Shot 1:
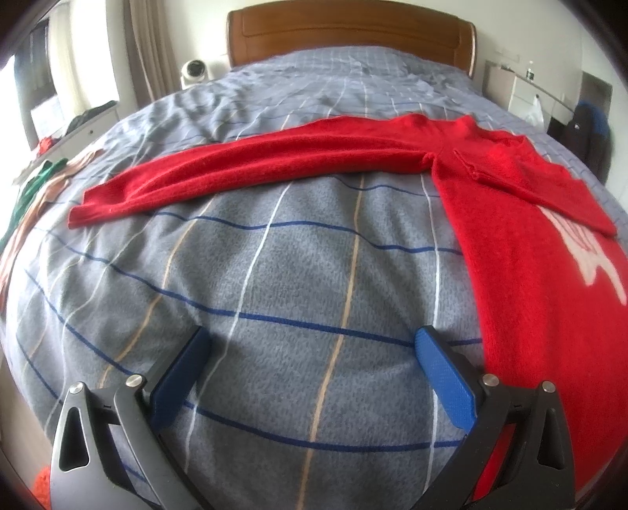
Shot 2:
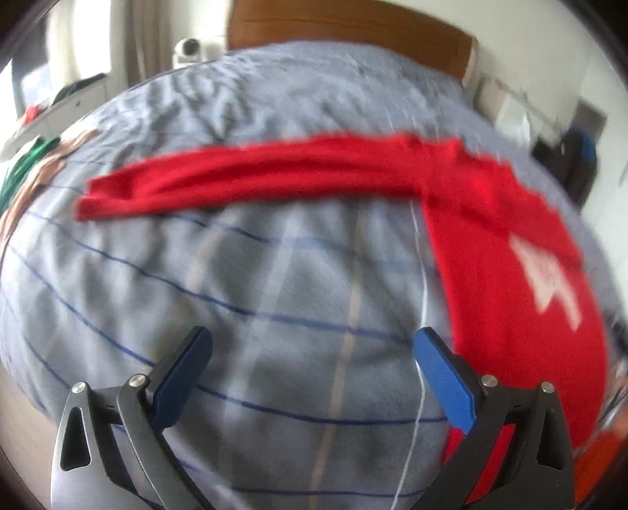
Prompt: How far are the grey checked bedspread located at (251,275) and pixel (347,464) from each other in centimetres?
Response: Approximately 12.1 centimetres.

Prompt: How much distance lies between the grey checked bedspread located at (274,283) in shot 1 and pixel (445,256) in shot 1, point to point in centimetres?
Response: My estimate is 8.7 centimetres.

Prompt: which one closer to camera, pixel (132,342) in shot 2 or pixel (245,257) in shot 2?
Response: The nearer one is pixel (132,342) in shot 2.

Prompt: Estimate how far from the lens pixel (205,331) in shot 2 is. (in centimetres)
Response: Its depth is about 9.8 centimetres.

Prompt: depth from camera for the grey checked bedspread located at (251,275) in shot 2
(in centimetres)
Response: Looks like 14.2 centimetres.

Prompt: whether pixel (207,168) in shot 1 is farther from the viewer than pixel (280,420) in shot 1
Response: yep

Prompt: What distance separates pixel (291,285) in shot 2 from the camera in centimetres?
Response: It's roughly 14.2 centimetres from the lens.

